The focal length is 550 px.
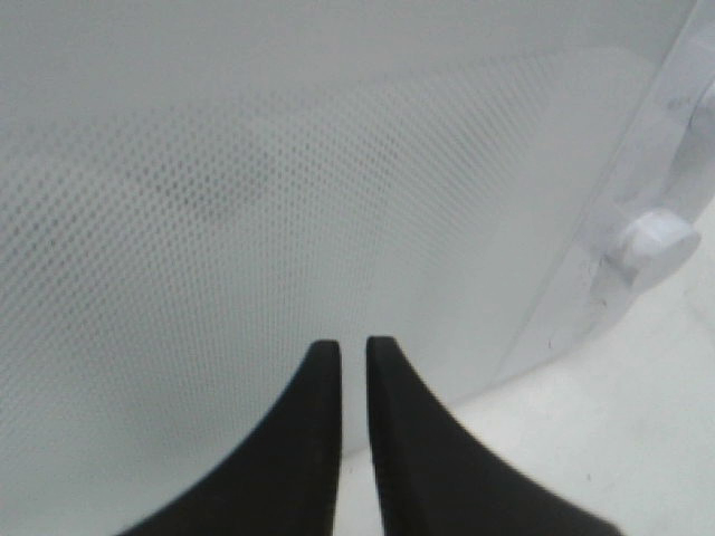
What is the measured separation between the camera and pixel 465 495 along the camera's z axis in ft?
0.212

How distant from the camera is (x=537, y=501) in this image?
2.49 inches

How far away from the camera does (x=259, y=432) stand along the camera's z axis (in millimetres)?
83

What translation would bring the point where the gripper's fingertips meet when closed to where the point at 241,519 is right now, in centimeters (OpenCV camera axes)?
(-1.2, -0.1, -6.0)

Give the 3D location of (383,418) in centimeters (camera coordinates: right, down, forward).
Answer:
(0.5, 2.9, 9.2)

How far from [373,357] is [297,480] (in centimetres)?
3.9

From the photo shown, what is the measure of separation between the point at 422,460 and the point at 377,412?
0.029 meters

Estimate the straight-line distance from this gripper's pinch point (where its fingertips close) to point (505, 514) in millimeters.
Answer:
63

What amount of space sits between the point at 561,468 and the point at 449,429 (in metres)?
0.244

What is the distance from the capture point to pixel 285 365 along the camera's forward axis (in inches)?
7.09

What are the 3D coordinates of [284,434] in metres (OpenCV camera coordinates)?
(-0.010, 0.028, 0.081)

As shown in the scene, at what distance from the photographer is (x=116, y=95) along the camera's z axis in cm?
10.3

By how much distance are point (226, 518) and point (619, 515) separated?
276mm

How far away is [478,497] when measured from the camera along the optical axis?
0.210ft

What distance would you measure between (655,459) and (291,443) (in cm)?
28.9

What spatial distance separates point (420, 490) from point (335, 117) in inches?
3.40

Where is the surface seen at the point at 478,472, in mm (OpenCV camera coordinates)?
(16, 29, 70)

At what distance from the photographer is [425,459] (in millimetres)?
74

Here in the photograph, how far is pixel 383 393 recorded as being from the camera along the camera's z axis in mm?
94

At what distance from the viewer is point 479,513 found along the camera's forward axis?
0.198ft
